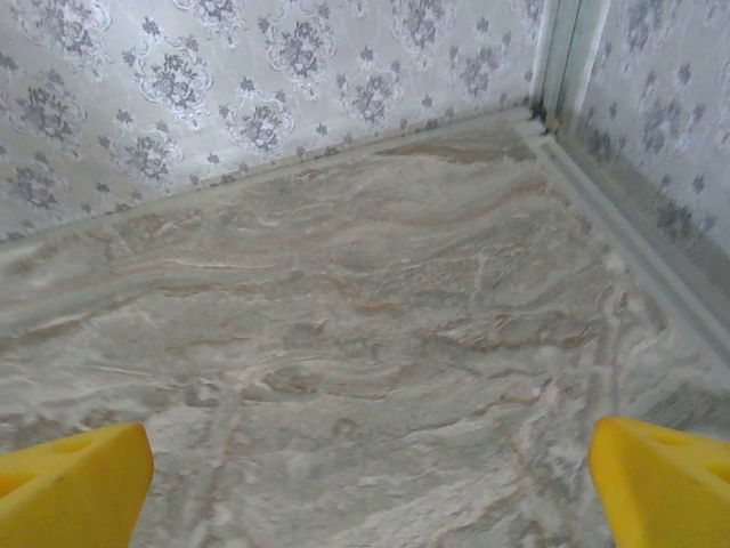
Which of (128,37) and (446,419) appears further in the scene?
(128,37)

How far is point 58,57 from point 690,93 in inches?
19.23

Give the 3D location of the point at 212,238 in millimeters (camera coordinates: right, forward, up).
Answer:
(-140, 405, 33)

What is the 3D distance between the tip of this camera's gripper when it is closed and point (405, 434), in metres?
0.195

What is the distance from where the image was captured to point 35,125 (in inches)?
15.10

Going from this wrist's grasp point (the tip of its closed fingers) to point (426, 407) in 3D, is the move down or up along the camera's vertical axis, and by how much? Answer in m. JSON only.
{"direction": "down", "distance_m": 0.049}

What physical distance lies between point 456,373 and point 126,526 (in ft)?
0.776

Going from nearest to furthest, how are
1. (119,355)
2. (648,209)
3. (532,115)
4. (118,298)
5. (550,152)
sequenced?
(119,355)
(118,298)
(648,209)
(550,152)
(532,115)

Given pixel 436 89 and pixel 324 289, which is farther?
pixel 436 89

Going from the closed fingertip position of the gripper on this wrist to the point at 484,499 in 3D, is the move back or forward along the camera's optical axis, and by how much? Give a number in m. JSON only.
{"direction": "forward", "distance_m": 0.155}

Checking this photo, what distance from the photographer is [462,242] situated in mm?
366

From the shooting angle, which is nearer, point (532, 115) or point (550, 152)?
point (550, 152)

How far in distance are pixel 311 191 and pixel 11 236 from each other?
31.7 centimetres

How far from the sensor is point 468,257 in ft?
1.164

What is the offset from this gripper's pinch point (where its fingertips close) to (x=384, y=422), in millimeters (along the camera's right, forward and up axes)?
(11, 189, -59)

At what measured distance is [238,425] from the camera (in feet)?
0.962

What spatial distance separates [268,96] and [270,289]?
0.189 meters

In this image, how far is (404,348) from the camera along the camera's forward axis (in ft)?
1.025

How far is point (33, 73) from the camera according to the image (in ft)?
1.167

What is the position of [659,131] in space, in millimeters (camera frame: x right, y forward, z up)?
(244, 367, 119)

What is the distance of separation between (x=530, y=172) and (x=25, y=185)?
0.475 meters

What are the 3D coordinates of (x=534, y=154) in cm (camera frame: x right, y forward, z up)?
(16.0, 42.3, 11.4)

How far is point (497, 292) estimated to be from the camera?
33.2 centimetres

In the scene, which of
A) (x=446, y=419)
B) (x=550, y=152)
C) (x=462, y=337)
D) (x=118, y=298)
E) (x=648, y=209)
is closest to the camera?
(x=446, y=419)

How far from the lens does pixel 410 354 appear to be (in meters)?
0.310

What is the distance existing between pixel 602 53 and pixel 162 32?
389 millimetres

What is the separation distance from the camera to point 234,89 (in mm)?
405
